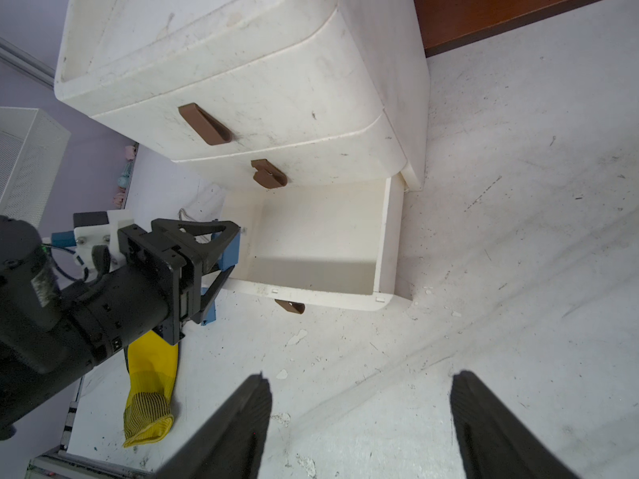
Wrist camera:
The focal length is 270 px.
Looking at this frame, how far are the fingertips from the open drawer seen at x=387, y=231? No need to be exact.
19 cm

